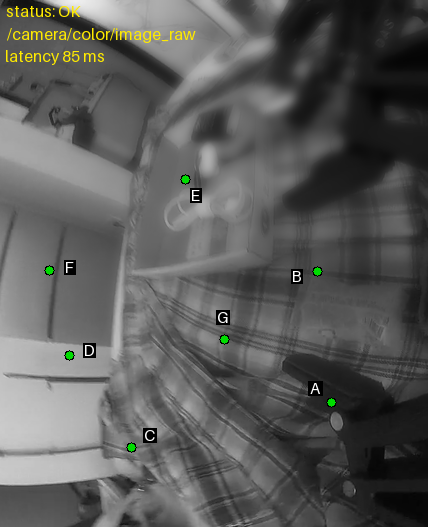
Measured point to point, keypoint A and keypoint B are 0.147 m apart.
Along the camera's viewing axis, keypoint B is 0.201 m out.
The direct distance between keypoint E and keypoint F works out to 0.833 m.
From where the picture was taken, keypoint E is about 0.368 m away.
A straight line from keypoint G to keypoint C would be 0.191 m long.
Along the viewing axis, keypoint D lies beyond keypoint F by 0.384 m.
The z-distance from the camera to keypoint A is 0.069 m.
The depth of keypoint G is 0.242 m.
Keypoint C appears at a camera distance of 0.244 m.
